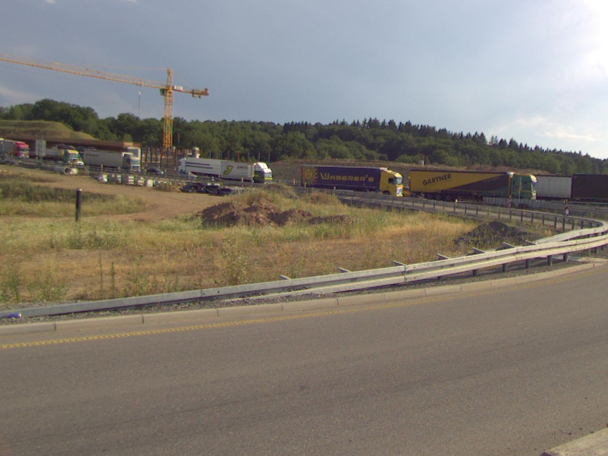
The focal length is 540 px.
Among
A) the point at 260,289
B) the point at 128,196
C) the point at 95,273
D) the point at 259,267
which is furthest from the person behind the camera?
the point at 128,196

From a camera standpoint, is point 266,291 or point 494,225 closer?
point 266,291

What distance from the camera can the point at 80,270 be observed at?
1253cm

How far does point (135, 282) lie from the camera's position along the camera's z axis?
1005 cm

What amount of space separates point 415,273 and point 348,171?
69048mm

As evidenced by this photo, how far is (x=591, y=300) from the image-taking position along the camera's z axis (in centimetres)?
876

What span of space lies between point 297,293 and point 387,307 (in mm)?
1457

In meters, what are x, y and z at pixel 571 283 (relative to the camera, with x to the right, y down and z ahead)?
(5.52, 1.10, 10.75)

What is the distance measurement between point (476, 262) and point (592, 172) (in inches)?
2233

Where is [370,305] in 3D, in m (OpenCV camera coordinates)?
(1.03, 1.14, 8.25)

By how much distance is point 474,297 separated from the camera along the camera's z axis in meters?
9.06

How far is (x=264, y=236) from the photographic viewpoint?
20814mm

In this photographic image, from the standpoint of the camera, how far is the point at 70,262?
44.3 feet

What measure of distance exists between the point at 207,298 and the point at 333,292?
207cm

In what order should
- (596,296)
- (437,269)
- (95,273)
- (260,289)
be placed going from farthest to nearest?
1. (95,273)
2. (437,269)
3. (596,296)
4. (260,289)

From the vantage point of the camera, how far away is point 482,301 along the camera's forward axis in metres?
8.67

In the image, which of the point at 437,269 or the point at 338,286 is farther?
the point at 437,269

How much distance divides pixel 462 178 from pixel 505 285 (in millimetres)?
61155

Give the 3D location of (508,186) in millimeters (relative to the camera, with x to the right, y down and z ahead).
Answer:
(25538, -4980, 65314)

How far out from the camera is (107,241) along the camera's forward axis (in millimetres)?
17568

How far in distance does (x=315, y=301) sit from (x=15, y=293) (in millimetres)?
4736

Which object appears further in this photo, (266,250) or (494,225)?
(494,225)

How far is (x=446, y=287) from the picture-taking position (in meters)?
10.0
